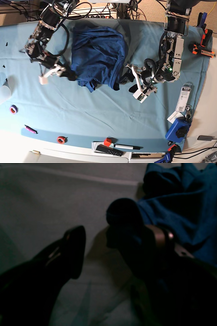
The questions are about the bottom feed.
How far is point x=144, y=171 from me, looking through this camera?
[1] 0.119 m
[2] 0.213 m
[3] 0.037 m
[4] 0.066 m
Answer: 2
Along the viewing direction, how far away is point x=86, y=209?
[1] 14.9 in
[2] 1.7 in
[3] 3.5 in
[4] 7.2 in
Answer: 4
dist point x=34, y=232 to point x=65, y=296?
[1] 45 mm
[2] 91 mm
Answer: 2
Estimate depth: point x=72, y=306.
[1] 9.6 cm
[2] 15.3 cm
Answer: 2
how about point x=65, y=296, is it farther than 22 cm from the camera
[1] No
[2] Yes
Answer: 1
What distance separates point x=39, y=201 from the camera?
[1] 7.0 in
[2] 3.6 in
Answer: 1
